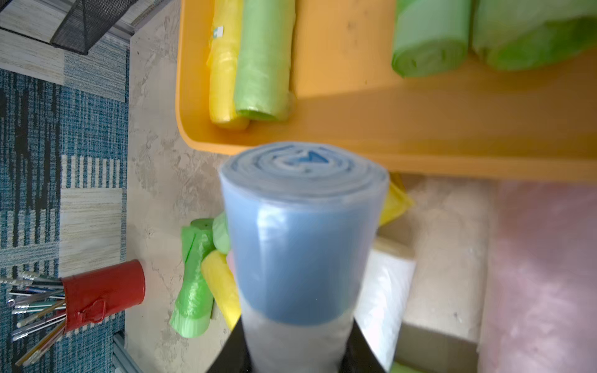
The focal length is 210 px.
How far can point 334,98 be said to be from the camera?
202 millimetres

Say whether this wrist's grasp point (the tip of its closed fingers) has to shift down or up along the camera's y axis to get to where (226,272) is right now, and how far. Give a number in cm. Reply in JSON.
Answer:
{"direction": "down", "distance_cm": 4.3}

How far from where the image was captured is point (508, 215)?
11.1cm

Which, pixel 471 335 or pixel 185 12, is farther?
pixel 185 12

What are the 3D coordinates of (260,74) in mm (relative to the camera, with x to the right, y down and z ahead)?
(-32, -97, 197)

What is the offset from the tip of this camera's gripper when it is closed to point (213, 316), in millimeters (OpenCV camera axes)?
(-125, 136, 223)

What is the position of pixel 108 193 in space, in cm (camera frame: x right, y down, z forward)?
(-47.6, 2.1, 53.5)

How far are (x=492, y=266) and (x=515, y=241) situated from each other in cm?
2.1

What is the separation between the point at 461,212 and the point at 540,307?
0.203 ft

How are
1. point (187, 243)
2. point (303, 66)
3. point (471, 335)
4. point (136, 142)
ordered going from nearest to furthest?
point (471, 335) < point (303, 66) < point (187, 243) < point (136, 142)

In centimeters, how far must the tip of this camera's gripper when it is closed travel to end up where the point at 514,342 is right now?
11.8

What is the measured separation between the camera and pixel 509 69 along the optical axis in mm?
129

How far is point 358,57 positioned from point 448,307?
0.666 feet

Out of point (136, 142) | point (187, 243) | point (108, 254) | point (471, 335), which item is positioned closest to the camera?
point (471, 335)

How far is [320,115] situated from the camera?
0.691ft

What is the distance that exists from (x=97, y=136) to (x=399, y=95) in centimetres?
66.6

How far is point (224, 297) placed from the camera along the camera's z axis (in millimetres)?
235

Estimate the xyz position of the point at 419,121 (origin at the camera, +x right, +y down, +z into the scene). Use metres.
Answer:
(0.098, -0.046, 0.163)

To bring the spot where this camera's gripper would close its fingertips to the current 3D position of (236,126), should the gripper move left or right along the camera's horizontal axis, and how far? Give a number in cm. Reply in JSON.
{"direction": "left", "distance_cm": 6.8}

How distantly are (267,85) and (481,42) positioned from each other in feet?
0.508

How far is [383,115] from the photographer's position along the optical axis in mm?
178

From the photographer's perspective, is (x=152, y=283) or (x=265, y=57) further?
(x=152, y=283)

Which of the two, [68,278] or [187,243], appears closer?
[187,243]

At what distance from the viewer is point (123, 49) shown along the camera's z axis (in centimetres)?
54.7

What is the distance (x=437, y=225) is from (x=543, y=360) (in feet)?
0.255

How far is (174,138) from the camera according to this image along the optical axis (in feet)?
1.253

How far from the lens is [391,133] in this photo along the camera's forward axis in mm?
174
